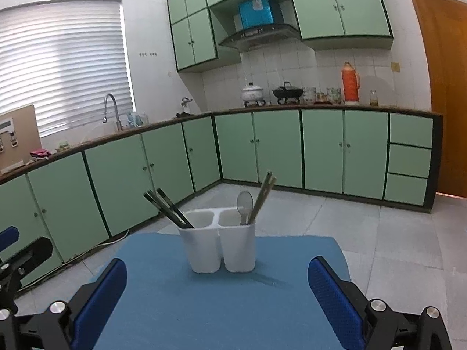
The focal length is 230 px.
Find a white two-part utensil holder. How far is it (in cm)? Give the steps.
Location: (218, 235)
Edges: (182, 240), (255, 239)
Size in the image = √((255 − 182)² + (240 − 239)²) = 73 px
Real size ≈ 14.0 cm
Depth = focal length × real size / size in the image = 230 × 14.0 / 73 = 44.1 cm
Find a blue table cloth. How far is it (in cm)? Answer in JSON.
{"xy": [189, 346], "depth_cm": 29.8}
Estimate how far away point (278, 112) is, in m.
1.76
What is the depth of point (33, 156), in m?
1.10
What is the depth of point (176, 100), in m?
2.45
